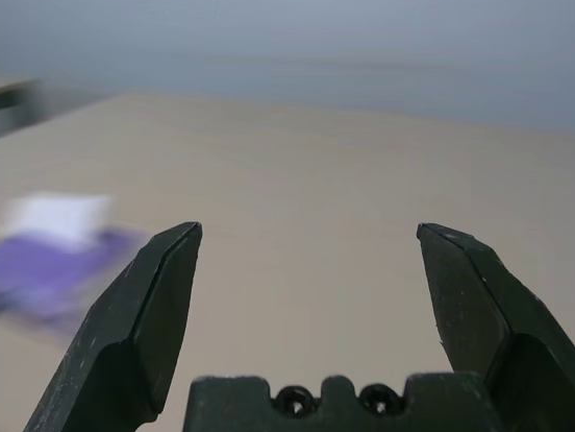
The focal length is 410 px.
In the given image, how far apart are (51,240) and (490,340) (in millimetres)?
374

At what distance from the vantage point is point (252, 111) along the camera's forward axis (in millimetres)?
995

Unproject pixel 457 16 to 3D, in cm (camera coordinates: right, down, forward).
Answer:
(49.1, -57.7, 117.9)

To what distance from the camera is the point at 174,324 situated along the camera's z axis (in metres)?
0.098

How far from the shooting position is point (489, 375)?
3.32 inches

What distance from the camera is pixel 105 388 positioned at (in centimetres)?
7.2

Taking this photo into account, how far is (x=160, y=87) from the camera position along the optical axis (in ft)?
5.234

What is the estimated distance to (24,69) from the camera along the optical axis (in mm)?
1776

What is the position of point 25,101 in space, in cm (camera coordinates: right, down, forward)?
(-90.4, -39.4, 134.3)

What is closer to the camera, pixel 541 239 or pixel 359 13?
pixel 541 239

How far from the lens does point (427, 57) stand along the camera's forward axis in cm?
125.7

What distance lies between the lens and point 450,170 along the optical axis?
2.286 ft

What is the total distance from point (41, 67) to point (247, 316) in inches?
74.00

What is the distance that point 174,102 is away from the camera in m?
1.064

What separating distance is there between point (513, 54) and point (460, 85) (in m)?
0.153

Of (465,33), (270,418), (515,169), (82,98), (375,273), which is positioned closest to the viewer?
(270,418)

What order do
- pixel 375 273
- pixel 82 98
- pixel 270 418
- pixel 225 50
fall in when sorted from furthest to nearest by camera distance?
pixel 82 98 → pixel 225 50 → pixel 375 273 → pixel 270 418

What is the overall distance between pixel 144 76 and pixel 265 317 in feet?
4.865

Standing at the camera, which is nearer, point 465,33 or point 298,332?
point 298,332

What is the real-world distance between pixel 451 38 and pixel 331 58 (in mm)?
365

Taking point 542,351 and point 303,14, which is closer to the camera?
point 542,351

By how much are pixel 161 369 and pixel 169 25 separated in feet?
5.279

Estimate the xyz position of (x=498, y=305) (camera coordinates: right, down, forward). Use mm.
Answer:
(42, 18, 84)
